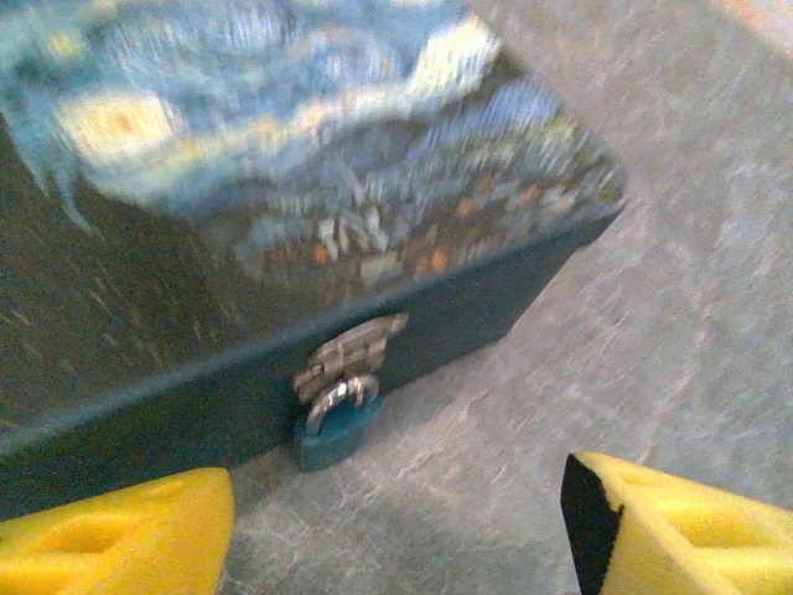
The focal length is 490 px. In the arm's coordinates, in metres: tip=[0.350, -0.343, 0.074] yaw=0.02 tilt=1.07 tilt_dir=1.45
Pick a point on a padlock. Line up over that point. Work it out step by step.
Padlock: at (332, 431)
Going straight down, the gripper lands at: (351, 528)
Gap right in the image ≈ -0.010 m
Gap up in the image ≈ 0.019 m
Image right, in the arm's axes = (cos(yaw), sin(yaw)) = (cos(0.02), sin(0.02)) = (1.000, 0.020)
Image up, in the arm's axes = (-sin(yaw), cos(yaw)) = (-0.020, 1.000)
Move = gap right × image right + gap up × image up = -0.010 × (1.000, 0.020) + 0.019 × (-0.020, 1.000) = (-0.010, 0.019) m
Goal = tip + move = (0.350, -0.343) + (-0.010, 0.019) = (0.340, -0.324) m
Length of the move = √((-0.010)² + 0.019²) = 0.021 m
Lined up to begin with (within 0.02 m)? 0.021 ≥ 0.02, so no
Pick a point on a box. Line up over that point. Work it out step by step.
Box: at (310, 161)
Going straight down, the gripper lands at: (351, 528)
Gap right in the image ≈ -0.024 m
Gap up in the image ≈ 0.060 m
Image right, in the arm's axes = (cos(yaw), sin(yaw)) = (cos(0.02), sin(0.02)) = (1.000, 0.020)
Image up, in the arm's axes = (-sin(yaw), cos(yaw)) = (-0.020, 1.000)
Move = gap right × image right + gap up × image up = -0.024 × (1.000, 0.020) + 0.060 × (-0.020, 1.000) = (-0.025, 0.060) m
Goal = tip + move = (0.350, -0.343) + (-0.025, 0.060) = (0.325, -0.283) m
Length of the move = √((-0.025)² + 0.060²) = 0.065 m
Lined up to begin with (within 0.02 m)? 0.065 ≥ 0.02, so no
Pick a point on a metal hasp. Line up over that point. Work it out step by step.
Metal hasp: at (353, 351)
Going straight down, the gripper lands at: (351, 528)
Gap right in the image ≈ -0.010 m
Gap up in the image ≈ 0.024 m
Image right, in the arm's axes = (cos(yaw), sin(yaw)) = (cos(0.02), sin(0.02)) = (1.000, 0.020)
Image up, in the arm's axes = (-sin(yaw), cos(yaw)) = (-0.020, 1.000)
Move = gap right × image right + gap up × image up = -0.010 × (1.000, 0.020) + 0.024 × (-0.020, 1.000) = (-0.010, 0.024) m
Goal = tip + move = (0.350, -0.343) + (-0.010, 0.024) = (0.340, -0.319) m
Length of the move = √((-0.010)² + 0.024²) = 0.026 m
Lined up to begin with (within 0.02 m)? 0.026 ≥ 0.02, so no
